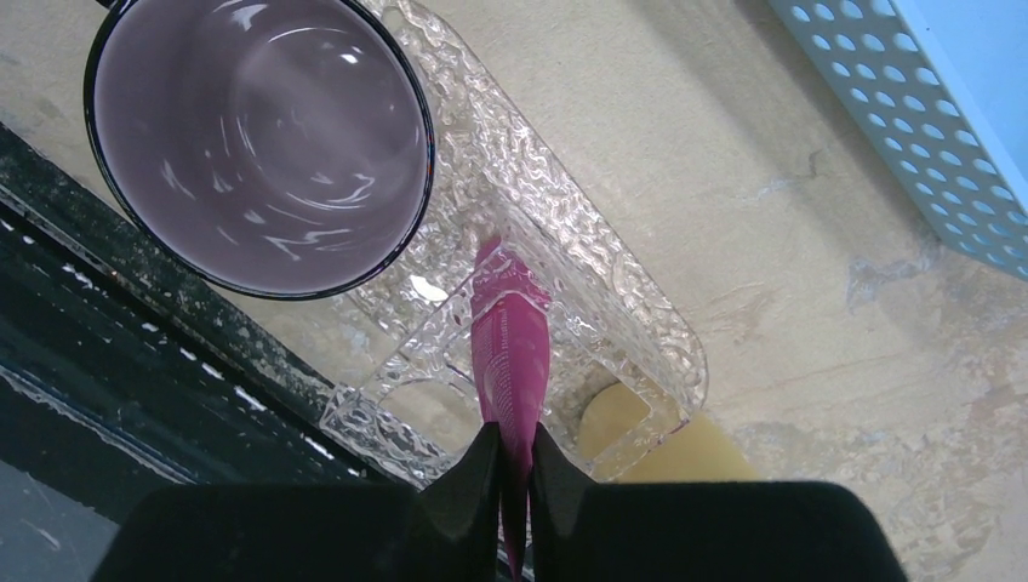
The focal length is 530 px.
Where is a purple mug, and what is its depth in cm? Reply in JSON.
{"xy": [258, 121], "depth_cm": 20.6}
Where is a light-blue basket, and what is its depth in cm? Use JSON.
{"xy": [919, 60], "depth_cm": 16.7}
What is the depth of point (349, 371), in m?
0.272
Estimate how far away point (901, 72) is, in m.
0.181
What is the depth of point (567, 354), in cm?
27.7
